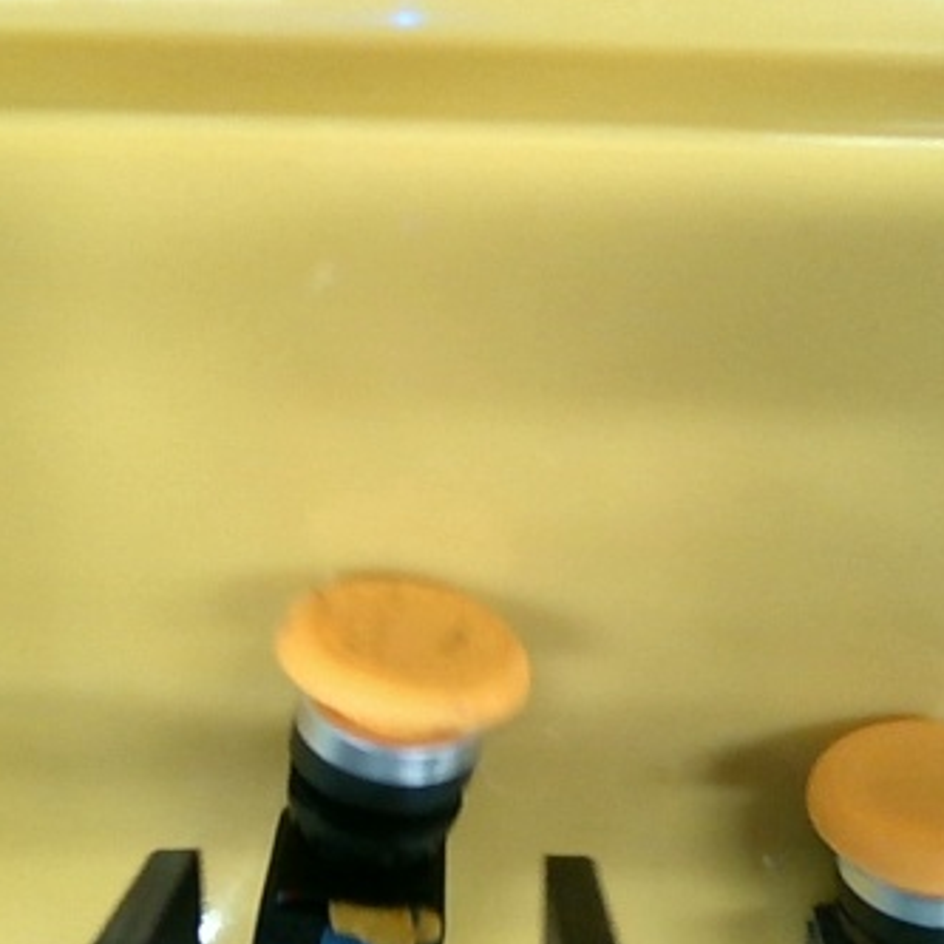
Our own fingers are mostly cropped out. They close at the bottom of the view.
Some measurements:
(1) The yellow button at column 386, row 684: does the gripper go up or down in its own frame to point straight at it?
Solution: Shift up.
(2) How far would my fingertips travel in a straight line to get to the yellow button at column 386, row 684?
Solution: The yellow button at column 386, row 684 is 3.5 cm away.
